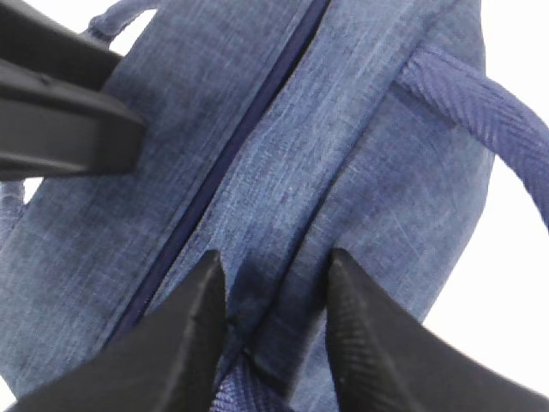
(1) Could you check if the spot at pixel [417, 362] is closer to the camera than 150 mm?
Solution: yes
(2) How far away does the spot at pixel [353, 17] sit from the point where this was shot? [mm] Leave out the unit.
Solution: 108
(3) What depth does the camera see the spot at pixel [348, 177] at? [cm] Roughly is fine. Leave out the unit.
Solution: 11
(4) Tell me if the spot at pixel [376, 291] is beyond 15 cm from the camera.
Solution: no
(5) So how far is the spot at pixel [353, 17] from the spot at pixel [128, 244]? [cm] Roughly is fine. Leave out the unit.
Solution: 9
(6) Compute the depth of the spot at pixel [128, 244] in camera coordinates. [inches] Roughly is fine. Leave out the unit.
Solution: 5
